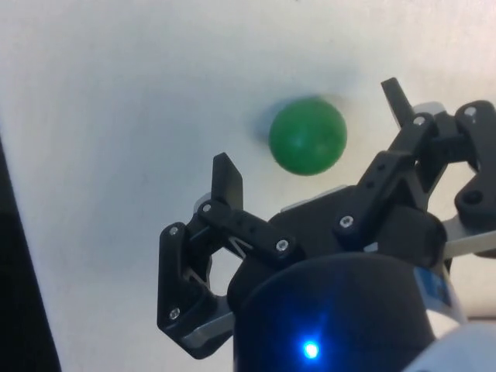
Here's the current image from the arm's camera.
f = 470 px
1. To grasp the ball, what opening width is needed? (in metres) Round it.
0.04 m
